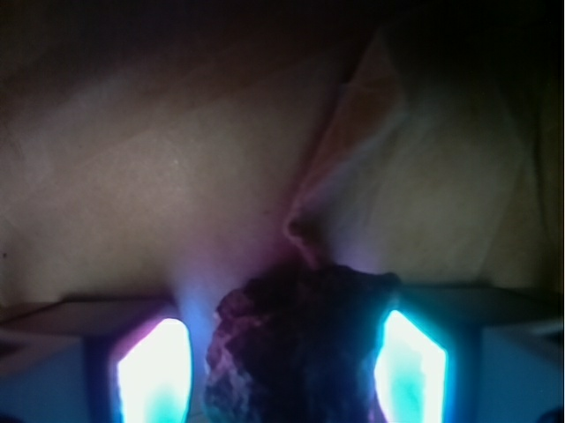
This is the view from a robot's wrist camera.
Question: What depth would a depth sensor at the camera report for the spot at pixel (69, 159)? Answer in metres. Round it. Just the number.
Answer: 0.06

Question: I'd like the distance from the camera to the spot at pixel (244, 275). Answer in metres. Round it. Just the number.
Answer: 0.06

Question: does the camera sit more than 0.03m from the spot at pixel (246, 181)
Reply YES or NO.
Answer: YES

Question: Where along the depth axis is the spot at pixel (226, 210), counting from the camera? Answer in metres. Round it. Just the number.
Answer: 0.06

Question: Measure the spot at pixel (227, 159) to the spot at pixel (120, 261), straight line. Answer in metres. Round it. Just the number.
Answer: 0.03

